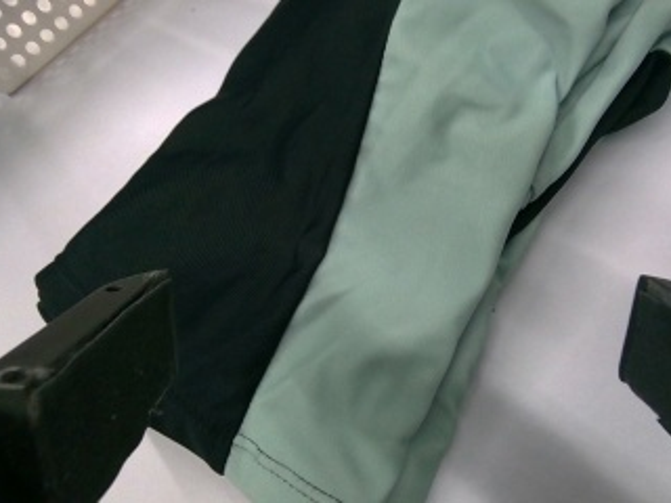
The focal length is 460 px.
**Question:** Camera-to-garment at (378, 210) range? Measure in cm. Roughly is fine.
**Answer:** 14

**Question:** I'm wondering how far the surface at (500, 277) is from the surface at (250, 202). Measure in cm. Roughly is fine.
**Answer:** 9

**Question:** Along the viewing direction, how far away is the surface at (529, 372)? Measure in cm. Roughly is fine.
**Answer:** 14

